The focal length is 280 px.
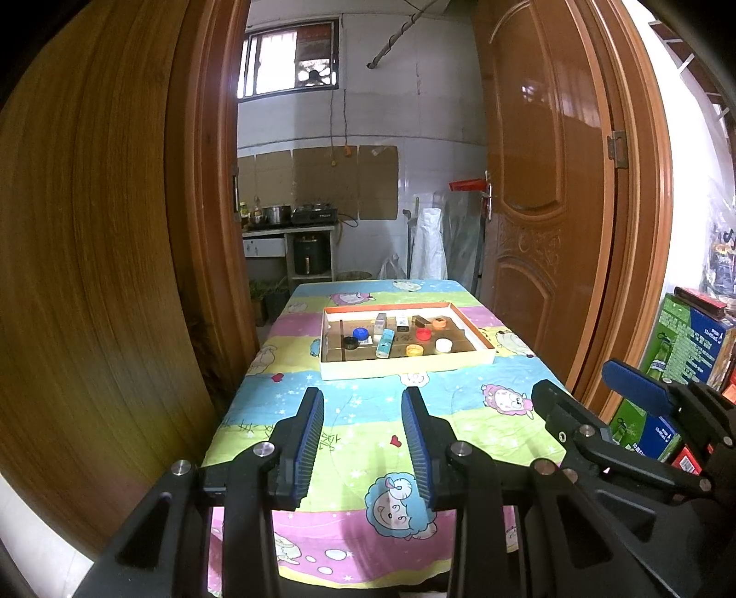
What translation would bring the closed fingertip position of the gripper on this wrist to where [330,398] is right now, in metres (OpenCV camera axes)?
(-0.049, 0.077, 0.266)

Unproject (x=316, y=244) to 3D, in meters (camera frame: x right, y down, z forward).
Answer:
(-0.351, -0.555, 1.968)

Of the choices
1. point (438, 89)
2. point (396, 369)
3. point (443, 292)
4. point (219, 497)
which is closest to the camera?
point (219, 497)

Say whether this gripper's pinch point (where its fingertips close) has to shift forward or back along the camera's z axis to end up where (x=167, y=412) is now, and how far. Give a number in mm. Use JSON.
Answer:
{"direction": "forward", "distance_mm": 117}

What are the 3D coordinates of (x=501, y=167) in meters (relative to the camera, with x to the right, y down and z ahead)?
(0.602, -0.679, 1.008)

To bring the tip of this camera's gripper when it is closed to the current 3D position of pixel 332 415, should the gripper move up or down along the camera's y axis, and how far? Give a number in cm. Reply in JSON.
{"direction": "down", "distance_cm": 9.2}

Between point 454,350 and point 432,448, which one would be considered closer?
point 432,448

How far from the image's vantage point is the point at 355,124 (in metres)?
1.97

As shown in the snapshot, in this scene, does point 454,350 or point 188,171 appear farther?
point 454,350

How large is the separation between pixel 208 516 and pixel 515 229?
1204mm

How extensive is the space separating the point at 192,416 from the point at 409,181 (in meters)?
2.38

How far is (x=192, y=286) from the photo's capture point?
0.36m

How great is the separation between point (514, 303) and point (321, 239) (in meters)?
1.41

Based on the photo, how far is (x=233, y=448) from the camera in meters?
0.30

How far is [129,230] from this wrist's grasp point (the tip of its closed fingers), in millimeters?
257

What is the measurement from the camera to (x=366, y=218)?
2297mm

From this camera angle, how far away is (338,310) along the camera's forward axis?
633 millimetres

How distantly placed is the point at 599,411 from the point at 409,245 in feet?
6.42

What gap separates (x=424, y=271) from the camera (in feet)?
5.81

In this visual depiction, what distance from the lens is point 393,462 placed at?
0.952 ft

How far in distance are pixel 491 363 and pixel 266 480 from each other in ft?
1.53

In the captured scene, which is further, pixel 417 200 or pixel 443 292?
pixel 417 200

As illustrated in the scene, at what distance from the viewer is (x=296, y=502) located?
6.5cm

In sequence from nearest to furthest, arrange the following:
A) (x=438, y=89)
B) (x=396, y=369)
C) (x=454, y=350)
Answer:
(x=396, y=369), (x=454, y=350), (x=438, y=89)

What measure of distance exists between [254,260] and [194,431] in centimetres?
197.1

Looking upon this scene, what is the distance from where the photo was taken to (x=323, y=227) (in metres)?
1.80

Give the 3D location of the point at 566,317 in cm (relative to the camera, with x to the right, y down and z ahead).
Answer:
(59.3, -1.1, 67.8)
